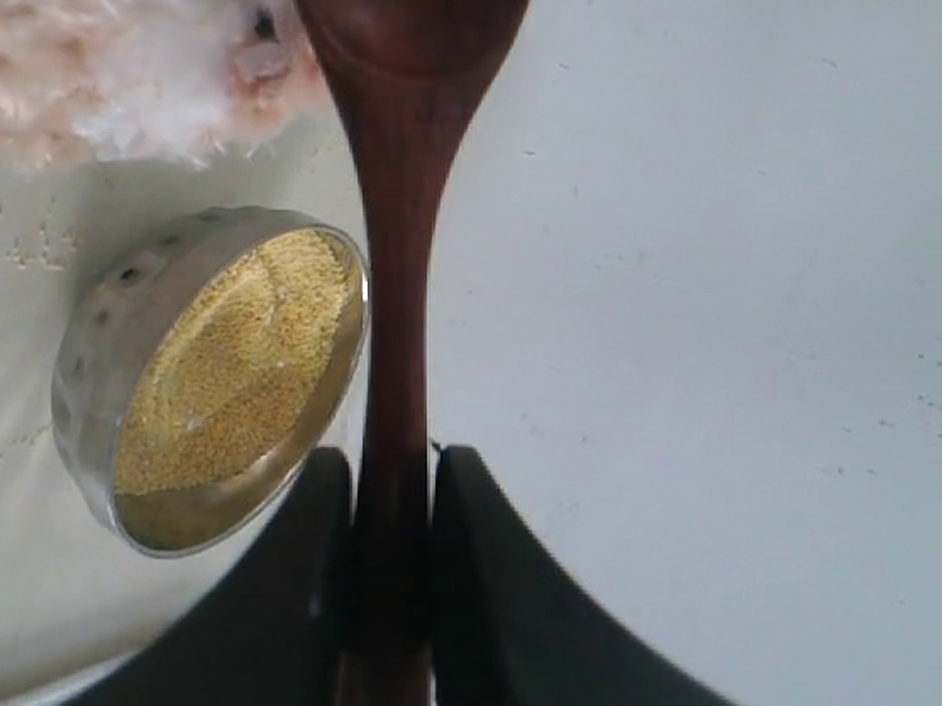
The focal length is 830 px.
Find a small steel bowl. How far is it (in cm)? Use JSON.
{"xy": [95, 363], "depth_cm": 26.8}
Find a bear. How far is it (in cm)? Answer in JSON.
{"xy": [77, 33], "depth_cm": 13.1}
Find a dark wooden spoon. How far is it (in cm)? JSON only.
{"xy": [400, 236], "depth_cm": 10.9}
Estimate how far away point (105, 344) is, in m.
0.27
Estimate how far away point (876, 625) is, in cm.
40.8
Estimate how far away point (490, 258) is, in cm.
50.9
